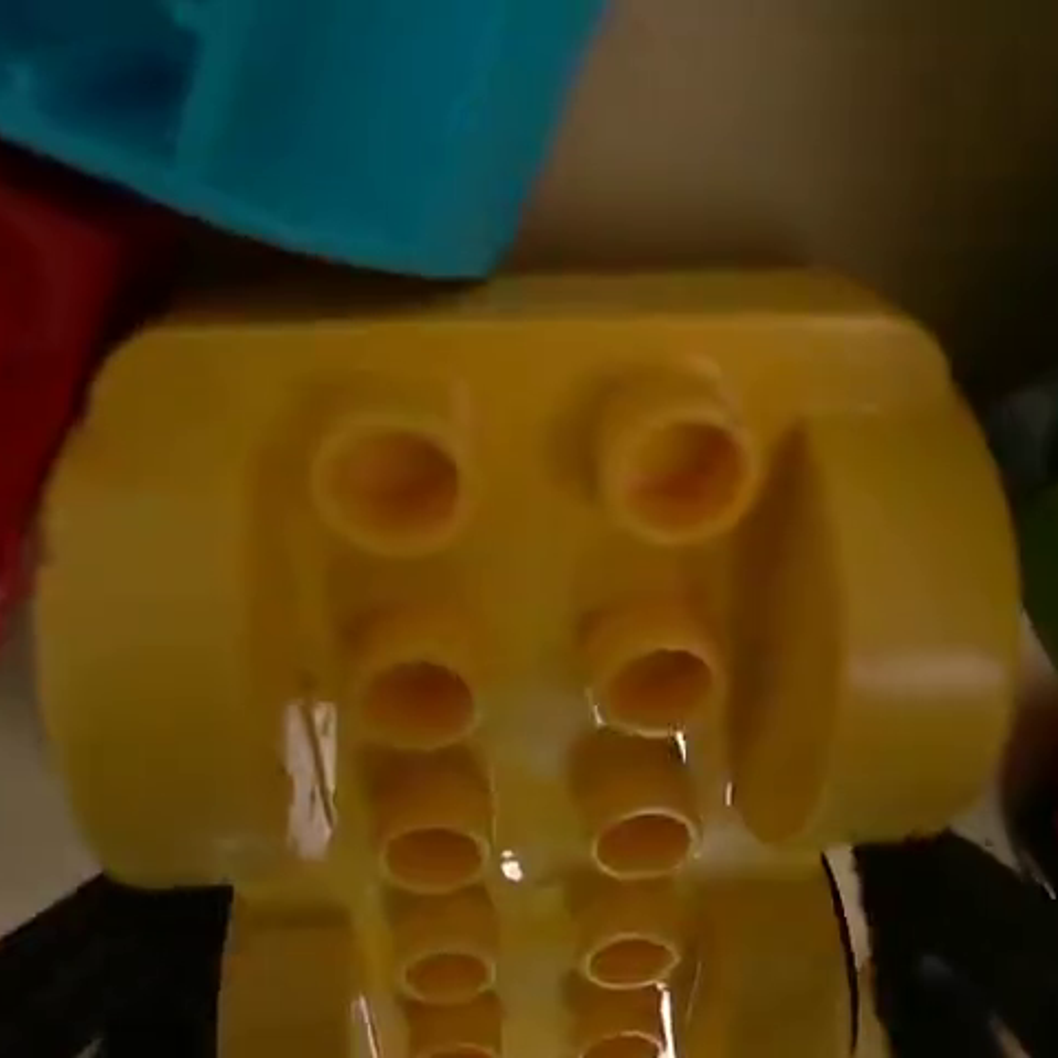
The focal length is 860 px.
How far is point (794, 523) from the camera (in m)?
0.058
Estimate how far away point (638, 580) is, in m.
0.061
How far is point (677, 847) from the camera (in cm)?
7.1
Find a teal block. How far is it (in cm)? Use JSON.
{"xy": [397, 113], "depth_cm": 4.4}
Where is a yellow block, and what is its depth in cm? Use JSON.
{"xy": [527, 441], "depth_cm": 5.6}
